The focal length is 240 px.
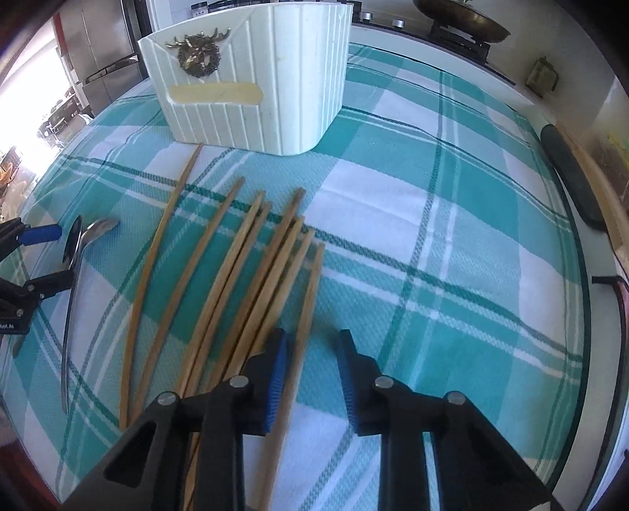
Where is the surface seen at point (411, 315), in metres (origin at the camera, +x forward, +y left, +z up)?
(0.130, -0.058, -0.025)

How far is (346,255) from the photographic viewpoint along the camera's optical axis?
0.144 metres

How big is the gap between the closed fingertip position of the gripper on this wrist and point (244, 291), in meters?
0.046

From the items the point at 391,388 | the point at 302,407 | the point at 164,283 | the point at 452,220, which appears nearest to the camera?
the point at 391,388

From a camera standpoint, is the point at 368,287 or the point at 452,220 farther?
the point at 452,220

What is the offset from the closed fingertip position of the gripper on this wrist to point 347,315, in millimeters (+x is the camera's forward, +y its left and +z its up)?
(0, -19, 13)

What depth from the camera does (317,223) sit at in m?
0.153

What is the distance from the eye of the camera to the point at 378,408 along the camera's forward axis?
7.0 centimetres

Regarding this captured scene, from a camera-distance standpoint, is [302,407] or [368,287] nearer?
[302,407]

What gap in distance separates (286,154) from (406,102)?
19.7cm

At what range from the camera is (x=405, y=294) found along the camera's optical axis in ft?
0.442

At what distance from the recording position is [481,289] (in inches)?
5.35

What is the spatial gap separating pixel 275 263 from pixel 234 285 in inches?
1.05

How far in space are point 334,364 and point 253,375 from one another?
0.051 meters

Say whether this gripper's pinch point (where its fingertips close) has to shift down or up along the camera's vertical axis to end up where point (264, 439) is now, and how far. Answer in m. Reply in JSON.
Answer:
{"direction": "down", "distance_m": 0.050}

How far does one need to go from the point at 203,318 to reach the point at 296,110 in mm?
147

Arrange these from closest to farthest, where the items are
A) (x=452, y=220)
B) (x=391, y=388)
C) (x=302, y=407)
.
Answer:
(x=391, y=388), (x=302, y=407), (x=452, y=220)

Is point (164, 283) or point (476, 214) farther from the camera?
point (476, 214)

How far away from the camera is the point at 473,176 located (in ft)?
0.595

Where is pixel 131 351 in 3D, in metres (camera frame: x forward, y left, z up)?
(0.112, 0.110, -0.049)

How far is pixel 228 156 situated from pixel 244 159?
0.61 inches

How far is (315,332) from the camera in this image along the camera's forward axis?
4.96 inches

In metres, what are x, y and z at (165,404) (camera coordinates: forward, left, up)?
(0.060, 0.048, -0.044)

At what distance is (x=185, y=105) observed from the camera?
0.482ft

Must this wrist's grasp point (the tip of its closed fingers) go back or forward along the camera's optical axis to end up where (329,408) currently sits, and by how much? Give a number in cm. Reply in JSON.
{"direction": "back", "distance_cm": 2.0}

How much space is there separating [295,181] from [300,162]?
0.86 inches

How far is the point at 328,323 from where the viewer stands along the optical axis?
0.420ft
